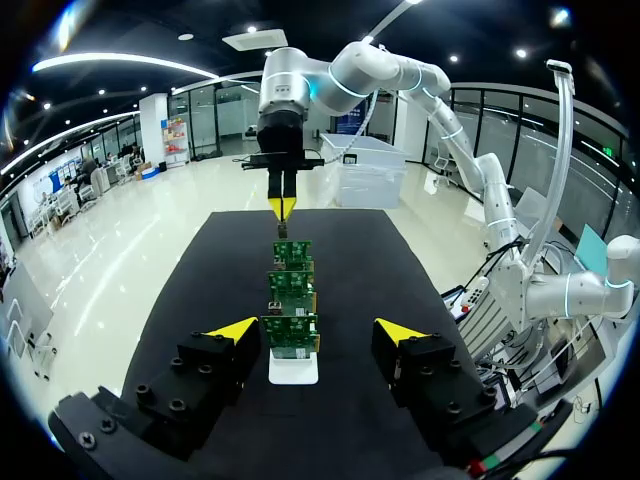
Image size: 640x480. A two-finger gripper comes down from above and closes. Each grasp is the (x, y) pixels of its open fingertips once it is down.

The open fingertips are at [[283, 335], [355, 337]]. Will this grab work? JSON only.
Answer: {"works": false, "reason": "finger_hits_object"}

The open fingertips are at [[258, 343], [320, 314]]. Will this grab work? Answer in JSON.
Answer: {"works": false, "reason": "slips"}

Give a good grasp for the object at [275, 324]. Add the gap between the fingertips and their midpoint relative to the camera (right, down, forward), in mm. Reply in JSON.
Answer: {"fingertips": [[255, 331], [322, 317]], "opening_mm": 87, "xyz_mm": [-40, 102, 247]}

